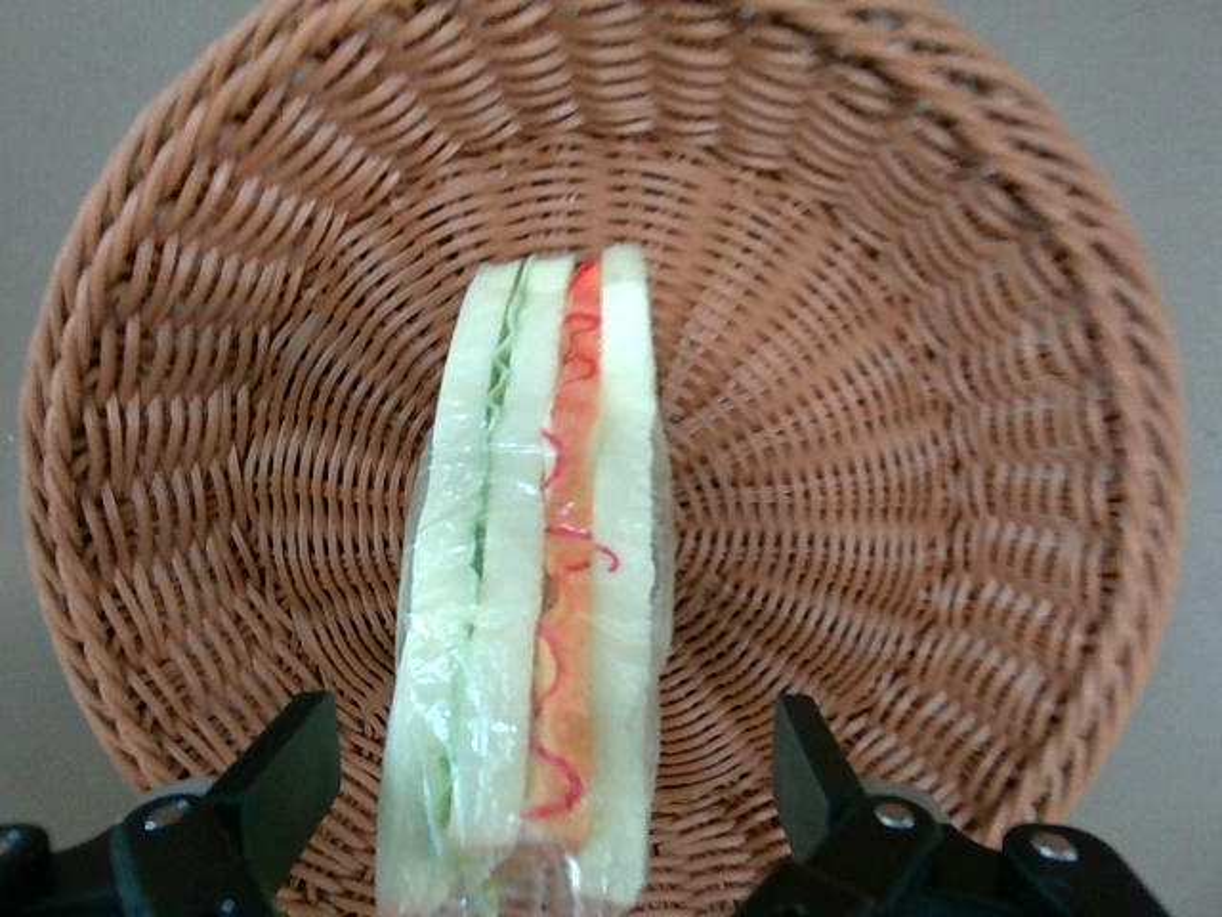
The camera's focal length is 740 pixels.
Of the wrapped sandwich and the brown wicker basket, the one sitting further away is the brown wicker basket.
